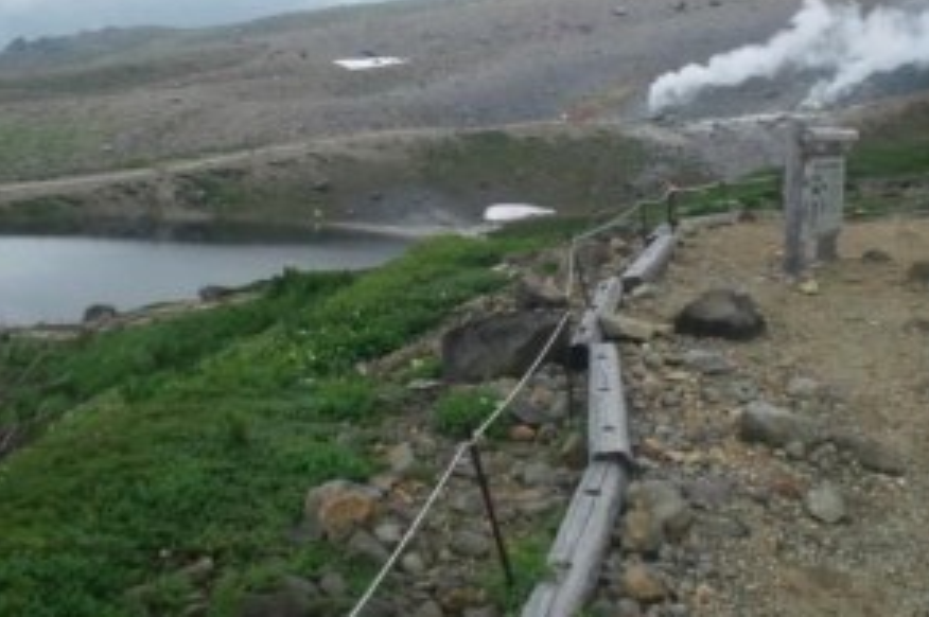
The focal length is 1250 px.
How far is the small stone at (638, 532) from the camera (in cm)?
735.9
